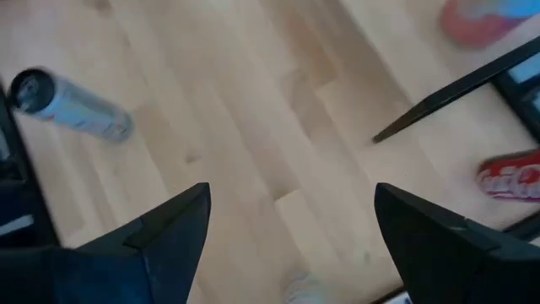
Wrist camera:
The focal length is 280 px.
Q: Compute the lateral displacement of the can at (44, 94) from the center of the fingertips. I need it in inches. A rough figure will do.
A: Left: 10 in.
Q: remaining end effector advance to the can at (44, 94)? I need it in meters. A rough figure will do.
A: 0.21 m.
